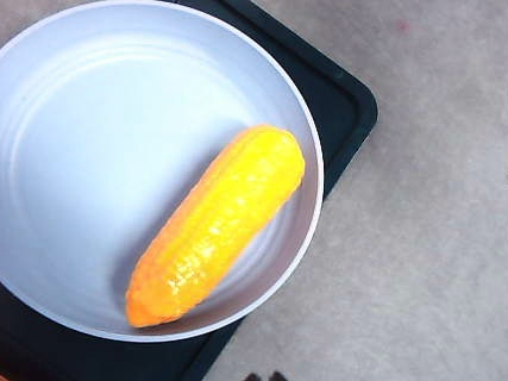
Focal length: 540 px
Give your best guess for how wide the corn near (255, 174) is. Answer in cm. 4.3 centimetres.
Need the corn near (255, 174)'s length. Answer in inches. 5.4 inches.
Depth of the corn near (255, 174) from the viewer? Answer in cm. 29.8 centimetres.
